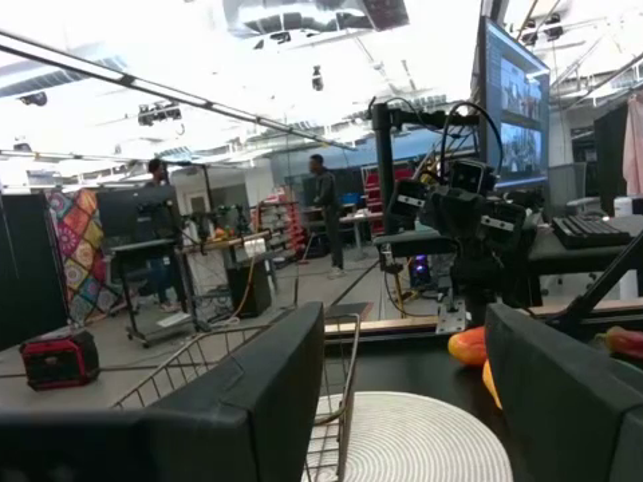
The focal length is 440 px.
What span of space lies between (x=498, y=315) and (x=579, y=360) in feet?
0.084

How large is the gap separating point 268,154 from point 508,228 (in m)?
4.684

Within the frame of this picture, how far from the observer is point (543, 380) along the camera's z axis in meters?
0.072

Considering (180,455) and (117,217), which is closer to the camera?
(180,455)

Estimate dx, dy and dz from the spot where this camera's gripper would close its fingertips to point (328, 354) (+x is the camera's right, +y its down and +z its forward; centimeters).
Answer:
(-1.0, 14.0, 50.7)

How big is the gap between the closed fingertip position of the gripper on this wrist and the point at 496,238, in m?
0.434

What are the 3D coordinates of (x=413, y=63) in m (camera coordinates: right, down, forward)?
(0.945, -1.817, 4.367)

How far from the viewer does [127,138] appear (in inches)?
197.06

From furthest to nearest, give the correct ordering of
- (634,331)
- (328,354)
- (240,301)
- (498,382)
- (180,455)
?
(240,301) → (328,354) → (634,331) → (498,382) → (180,455)

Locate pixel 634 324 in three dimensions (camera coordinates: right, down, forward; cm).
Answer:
(39.0, 10.5, 49.9)

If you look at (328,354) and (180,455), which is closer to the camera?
(180,455)

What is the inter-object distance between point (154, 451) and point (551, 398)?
6.3 centimetres

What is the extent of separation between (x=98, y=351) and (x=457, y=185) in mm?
3449

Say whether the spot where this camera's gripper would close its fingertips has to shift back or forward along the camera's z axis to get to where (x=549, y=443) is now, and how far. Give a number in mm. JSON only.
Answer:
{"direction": "back", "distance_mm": 37}

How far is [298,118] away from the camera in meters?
4.811

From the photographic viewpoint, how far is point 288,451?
0.072 m

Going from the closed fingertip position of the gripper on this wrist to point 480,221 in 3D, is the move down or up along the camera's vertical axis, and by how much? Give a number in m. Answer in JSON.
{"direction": "up", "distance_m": 0.043}

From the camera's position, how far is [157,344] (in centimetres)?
330.3

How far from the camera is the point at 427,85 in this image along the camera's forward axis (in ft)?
14.493

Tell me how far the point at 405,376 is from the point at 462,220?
19.8cm

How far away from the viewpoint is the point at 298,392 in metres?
0.076

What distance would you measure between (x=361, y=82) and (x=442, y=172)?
433.4 cm

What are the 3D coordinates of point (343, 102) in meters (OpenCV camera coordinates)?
(0.250, -1.493, 4.680)

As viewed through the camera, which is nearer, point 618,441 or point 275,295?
point 618,441

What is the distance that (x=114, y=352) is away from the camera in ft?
10.779

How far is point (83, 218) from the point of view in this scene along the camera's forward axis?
3827 millimetres

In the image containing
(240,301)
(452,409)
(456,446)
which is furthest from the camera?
(240,301)
